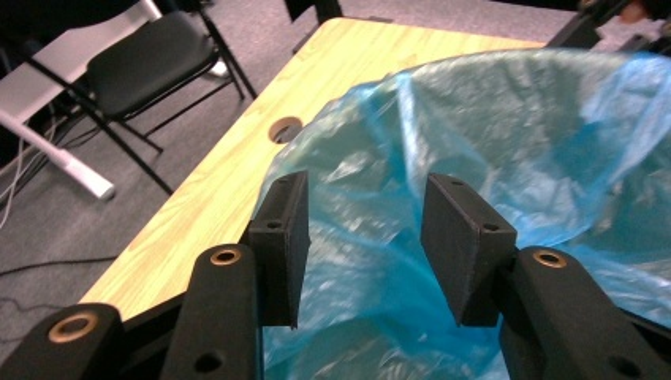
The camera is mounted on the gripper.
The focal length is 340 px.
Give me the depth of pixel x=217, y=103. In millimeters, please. roughly 1524 millimeters
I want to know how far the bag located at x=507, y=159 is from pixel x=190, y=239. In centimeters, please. roughly 35.2 centimeters
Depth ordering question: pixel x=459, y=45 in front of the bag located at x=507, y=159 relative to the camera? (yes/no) no
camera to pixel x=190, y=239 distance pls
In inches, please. roughly 15.9 inches
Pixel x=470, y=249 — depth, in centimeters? roughly 7.7 centimeters
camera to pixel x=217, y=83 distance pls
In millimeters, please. roughly 1583 millimeters
